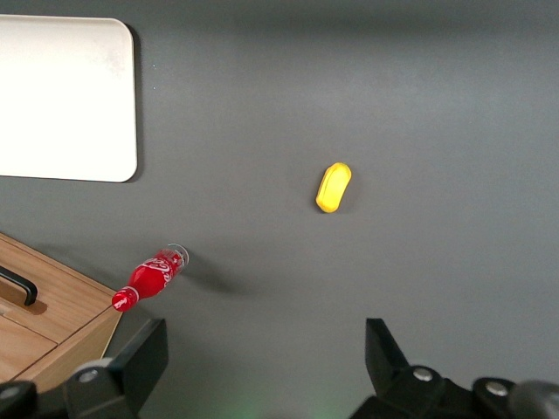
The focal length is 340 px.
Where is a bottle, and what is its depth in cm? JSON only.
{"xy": [150, 279], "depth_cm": 50.1}
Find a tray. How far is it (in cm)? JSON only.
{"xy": [65, 99], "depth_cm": 57.6}
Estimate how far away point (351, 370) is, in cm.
64.7
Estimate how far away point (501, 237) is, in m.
0.58
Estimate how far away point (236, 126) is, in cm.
57.1
